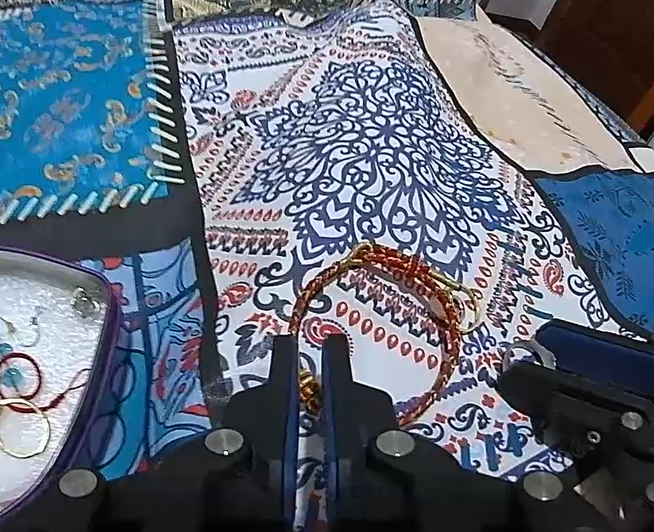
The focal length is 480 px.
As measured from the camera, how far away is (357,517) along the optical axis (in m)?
0.071

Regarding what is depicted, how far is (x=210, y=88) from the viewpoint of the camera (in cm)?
25.7

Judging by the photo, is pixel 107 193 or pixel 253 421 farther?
pixel 107 193

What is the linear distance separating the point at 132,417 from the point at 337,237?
3.84 inches

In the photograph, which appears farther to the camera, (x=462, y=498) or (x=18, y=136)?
(x=18, y=136)

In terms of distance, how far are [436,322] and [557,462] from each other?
66 mm

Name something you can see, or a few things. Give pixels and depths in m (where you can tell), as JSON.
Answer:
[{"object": "red-and-gold braided bracelet", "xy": [390, 304]}, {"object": "heart-shaped purple-rimmed tray", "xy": [98, 319], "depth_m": 0.146}]

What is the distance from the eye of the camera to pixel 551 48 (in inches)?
74.73

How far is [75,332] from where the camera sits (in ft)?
0.470

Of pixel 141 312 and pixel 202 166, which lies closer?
pixel 141 312

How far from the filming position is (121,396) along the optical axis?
0.154 metres

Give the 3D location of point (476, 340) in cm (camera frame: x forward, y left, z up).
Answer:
(16.5, -5.4, -2.7)

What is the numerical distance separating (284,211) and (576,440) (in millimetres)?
130

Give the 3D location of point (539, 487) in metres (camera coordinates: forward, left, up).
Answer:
(0.068, -0.036, -0.038)

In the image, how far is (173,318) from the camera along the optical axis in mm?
172

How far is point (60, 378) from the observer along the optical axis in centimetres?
13.4

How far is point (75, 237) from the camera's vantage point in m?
0.189

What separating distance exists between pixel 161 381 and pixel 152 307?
0.038m
